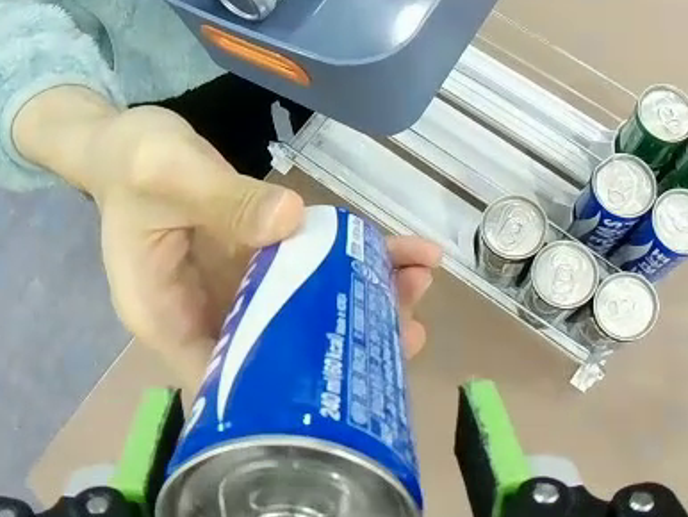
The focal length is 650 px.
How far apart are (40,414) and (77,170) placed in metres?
1.506

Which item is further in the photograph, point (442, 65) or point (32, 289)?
point (32, 289)

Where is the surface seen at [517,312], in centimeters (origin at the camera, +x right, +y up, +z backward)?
(15.7, -5.0, -56.5)

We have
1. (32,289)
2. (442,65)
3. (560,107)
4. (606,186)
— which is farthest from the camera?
(32,289)

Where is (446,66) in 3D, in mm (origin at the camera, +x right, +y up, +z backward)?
(66, 122, -395)

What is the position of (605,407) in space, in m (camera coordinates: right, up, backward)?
(0.241, -0.140, -0.551)

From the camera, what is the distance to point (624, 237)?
50.5 centimetres

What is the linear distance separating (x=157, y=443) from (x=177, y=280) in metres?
0.129

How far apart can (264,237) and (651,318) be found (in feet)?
1.178

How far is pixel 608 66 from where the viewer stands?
24.85 inches

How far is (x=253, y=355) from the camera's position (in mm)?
130

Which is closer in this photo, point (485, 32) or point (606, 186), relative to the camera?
point (606, 186)

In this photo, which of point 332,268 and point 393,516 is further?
point 332,268

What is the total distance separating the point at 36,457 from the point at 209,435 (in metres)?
1.665

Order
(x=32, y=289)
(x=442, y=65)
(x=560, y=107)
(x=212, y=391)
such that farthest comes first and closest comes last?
(x=32, y=289) → (x=560, y=107) → (x=442, y=65) → (x=212, y=391)

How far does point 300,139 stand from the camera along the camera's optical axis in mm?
649

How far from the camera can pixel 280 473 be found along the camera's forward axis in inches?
4.21

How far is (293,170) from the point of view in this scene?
25.51 inches

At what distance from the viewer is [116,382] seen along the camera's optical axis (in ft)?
2.030

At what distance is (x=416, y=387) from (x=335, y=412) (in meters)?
0.483

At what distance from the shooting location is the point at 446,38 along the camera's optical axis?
1.213 ft

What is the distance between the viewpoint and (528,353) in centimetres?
57.4

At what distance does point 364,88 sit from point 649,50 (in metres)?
0.445
